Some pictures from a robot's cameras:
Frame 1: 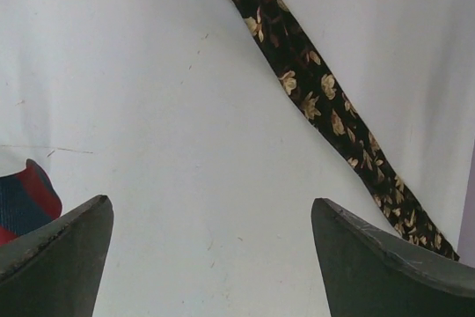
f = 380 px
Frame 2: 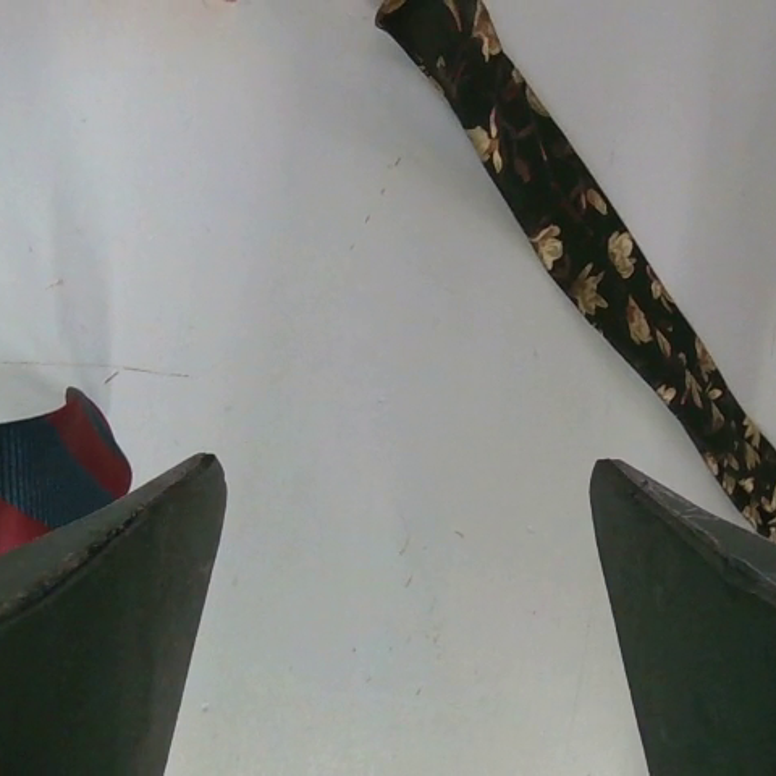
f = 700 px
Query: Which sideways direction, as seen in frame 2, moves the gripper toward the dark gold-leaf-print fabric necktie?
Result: right
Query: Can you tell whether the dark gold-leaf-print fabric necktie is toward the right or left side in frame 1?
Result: right
